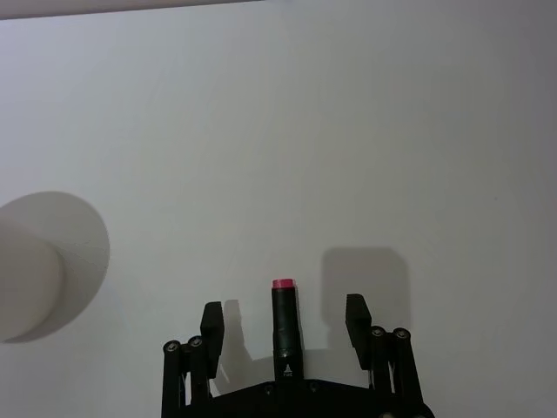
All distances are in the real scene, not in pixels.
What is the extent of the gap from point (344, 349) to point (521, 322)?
11.7cm

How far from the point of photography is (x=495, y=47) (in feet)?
0.92

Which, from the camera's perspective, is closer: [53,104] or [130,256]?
[130,256]

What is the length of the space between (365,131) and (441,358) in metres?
0.16

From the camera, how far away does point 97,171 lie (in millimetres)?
248

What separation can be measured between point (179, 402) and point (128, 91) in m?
0.24

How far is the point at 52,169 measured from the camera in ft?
0.82

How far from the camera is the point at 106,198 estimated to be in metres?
0.24

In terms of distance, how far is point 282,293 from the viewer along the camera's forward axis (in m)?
0.20

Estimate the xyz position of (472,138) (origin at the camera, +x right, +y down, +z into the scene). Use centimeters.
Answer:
(14.7, -5.4, 25.6)

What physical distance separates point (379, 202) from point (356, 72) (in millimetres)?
110

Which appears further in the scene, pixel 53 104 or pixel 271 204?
pixel 53 104

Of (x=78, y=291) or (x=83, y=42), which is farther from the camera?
(x=83, y=42)

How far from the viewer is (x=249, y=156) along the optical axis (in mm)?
251

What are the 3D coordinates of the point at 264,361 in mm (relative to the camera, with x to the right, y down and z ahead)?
(-8, 94, 211)

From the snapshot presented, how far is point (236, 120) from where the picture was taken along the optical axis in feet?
0.86

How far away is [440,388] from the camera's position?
0.21m

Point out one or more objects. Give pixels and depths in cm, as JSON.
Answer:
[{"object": "pen", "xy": [284, 317], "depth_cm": 19.8}]
